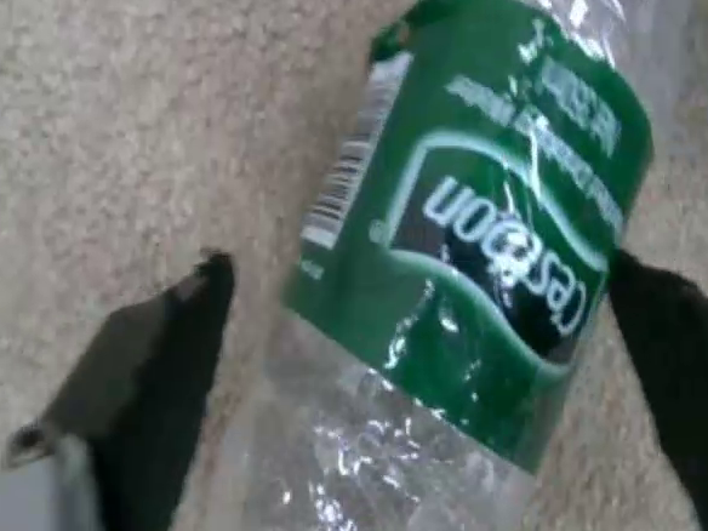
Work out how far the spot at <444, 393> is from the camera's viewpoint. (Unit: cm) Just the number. 10.5
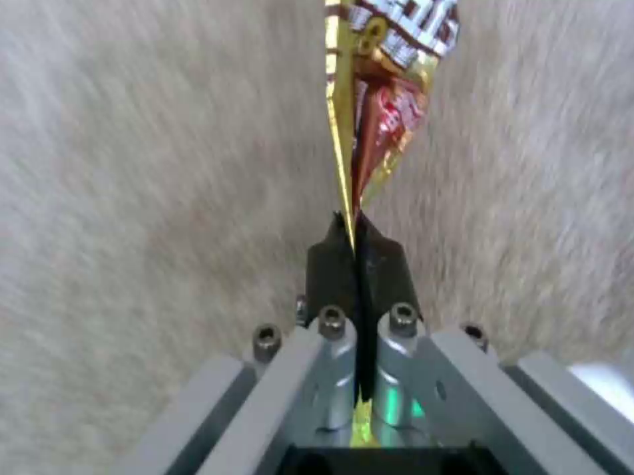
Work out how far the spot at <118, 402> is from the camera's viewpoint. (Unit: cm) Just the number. 14.8
